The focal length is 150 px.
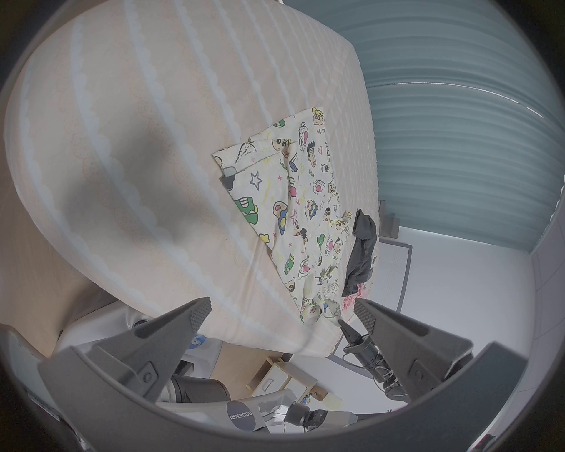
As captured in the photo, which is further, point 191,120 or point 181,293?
point 181,293

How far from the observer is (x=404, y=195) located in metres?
1.440

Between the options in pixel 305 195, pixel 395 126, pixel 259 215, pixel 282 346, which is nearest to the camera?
pixel 259 215

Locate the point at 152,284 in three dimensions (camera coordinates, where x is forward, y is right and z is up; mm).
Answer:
(139, -153, -69)

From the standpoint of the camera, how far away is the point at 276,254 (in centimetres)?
26.9

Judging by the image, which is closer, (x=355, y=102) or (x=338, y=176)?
(x=338, y=176)

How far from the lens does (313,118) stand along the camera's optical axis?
30.3 centimetres

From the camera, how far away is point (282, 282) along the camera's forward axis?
0.329 metres

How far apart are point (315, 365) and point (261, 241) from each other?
158.0cm

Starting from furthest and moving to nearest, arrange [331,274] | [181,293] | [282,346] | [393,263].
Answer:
[393,263] → [331,274] → [282,346] → [181,293]

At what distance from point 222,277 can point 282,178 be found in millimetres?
182

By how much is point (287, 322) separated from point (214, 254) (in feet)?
1.019

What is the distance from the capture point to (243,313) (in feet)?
0.836

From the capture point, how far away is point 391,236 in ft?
5.580

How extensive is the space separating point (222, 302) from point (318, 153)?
0.391 meters

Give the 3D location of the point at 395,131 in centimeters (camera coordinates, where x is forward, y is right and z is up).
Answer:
(101.9, 100.6, 84.0)

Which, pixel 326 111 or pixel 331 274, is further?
pixel 331 274

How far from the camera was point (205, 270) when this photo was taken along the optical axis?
0.624 ft

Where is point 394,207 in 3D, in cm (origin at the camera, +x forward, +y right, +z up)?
(166.2, 142.5, 24.2)

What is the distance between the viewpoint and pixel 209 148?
168mm

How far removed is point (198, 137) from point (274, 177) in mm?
123

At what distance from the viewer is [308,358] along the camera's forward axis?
1159 millimetres

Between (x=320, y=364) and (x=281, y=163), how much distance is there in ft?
5.488
